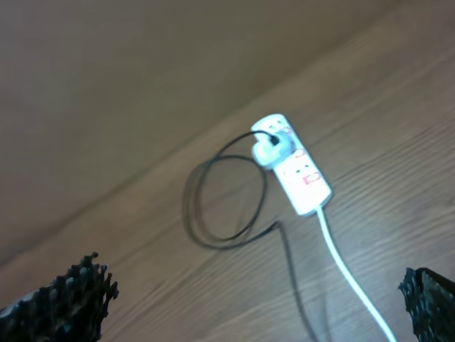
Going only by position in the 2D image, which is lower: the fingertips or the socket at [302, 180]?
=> In the 2D image, the fingertips appear lower than the socket at [302, 180].
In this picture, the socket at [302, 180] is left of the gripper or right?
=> That's right.
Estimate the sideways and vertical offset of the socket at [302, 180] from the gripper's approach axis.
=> Go 7 centimeters to the right and 17 centimeters down.
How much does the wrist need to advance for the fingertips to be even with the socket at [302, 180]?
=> The socket at [302, 180] is 41 centimeters ahead.
